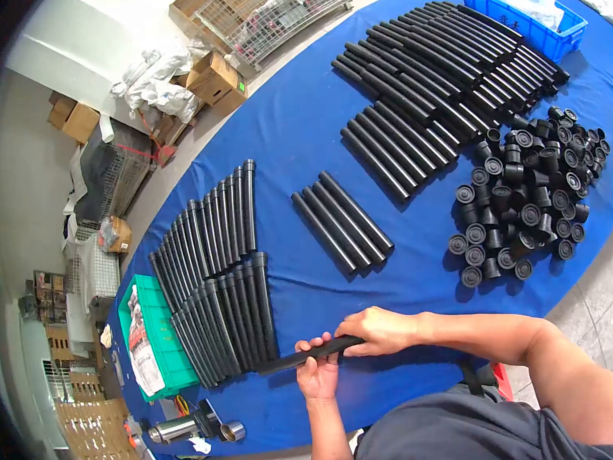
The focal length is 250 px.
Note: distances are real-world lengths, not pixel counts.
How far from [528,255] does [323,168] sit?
1.465ft

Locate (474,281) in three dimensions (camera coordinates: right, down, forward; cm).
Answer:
(26.8, 8.5, 32.4)

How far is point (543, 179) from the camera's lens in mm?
252

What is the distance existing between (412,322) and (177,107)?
234.4 centimetres

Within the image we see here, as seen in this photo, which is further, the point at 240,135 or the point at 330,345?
the point at 240,135

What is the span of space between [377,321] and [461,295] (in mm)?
159

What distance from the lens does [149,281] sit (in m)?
0.693

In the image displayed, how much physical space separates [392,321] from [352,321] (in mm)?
64

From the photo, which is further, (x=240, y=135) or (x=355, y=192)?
(x=240, y=135)

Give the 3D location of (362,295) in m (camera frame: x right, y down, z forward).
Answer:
(0.104, 0.122, 0.441)

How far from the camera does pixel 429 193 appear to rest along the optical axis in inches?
16.12

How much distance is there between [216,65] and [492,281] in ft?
6.885

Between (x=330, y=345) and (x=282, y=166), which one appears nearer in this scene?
(x=330, y=345)

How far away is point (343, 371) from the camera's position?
16.52 inches

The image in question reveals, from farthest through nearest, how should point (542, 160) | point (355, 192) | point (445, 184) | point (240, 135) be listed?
1. point (240, 135)
2. point (355, 192)
3. point (445, 184)
4. point (542, 160)

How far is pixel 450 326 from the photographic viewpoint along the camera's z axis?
12.24 inches

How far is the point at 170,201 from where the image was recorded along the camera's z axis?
873mm

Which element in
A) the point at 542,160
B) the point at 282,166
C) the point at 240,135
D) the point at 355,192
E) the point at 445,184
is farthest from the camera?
the point at 240,135

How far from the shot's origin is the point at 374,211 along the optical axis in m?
0.455

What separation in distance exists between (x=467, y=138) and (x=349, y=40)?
0.506 meters

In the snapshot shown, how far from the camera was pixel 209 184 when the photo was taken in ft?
2.457

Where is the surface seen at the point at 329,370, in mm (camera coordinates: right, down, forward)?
(37, 270, 418)

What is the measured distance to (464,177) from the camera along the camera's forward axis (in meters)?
0.383
